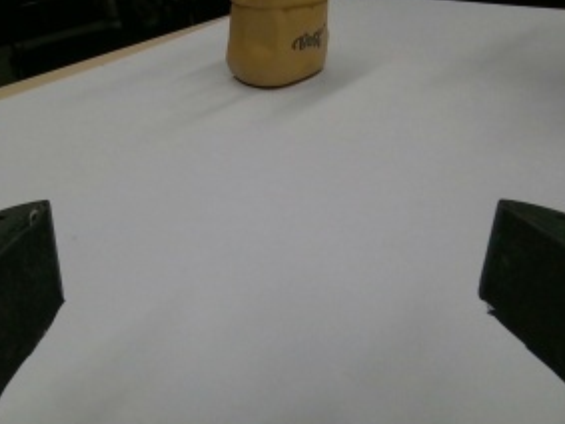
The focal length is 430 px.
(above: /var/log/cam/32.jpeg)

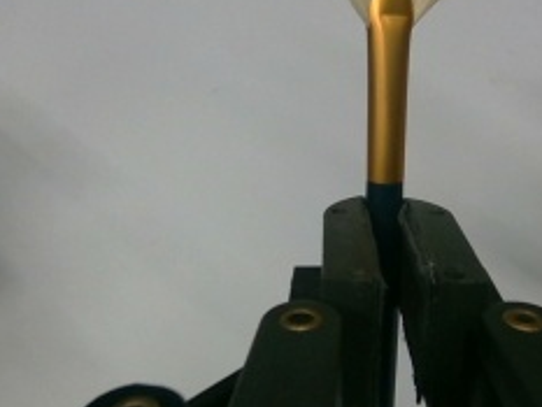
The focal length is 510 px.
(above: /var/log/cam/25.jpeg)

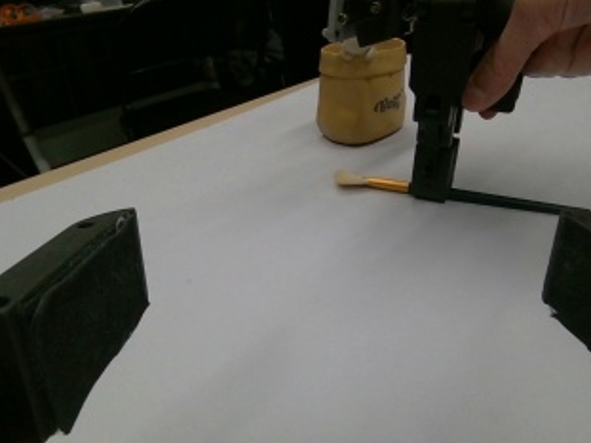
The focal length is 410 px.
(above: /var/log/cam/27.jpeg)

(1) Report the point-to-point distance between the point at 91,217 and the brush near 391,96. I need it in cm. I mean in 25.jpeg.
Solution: 22.6 centimeters
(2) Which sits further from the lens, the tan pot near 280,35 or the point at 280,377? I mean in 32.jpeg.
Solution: the tan pot near 280,35
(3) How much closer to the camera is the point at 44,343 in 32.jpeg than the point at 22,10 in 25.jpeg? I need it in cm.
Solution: 20.7 centimeters
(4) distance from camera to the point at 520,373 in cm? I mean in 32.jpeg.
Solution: 14.9 centimeters
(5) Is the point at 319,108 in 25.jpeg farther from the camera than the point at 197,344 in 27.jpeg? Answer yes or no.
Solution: yes
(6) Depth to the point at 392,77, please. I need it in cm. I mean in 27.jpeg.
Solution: 34.9 centimeters
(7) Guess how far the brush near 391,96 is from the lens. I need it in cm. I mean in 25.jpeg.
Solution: 7.9 centimeters
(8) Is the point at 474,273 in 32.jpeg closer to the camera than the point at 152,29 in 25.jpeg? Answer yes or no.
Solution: yes
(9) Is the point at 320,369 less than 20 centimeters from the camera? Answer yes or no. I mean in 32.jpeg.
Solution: yes
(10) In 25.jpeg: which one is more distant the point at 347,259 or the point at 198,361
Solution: the point at 198,361
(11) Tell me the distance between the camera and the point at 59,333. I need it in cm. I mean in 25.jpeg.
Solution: 25.1 centimeters
